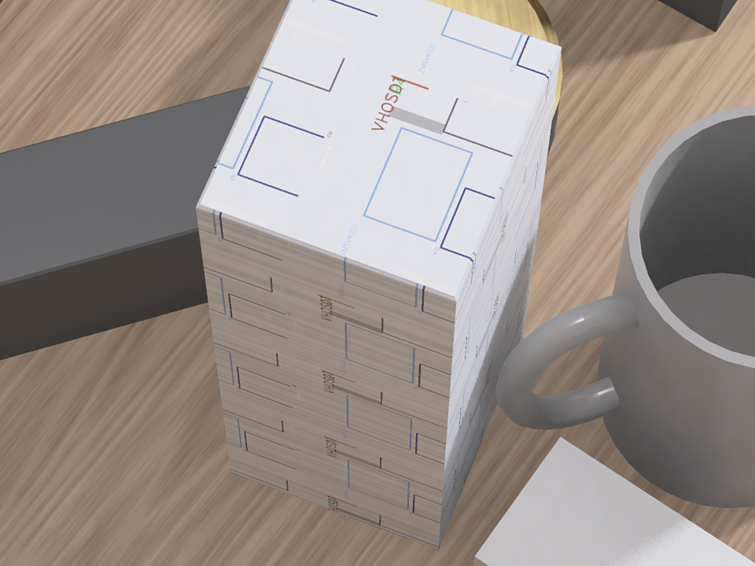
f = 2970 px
Input: What is the depth value of the box near (375, 252)? [mm] Just the number.
Output: 688
Input: Depth order question: does the mug near (650, 354) come after the point at (422, 244) going away from the camera? True or false?
Output: true
Input: Depth of the point at (713, 167) from the viewer? [mm] Just the number.
Output: 817
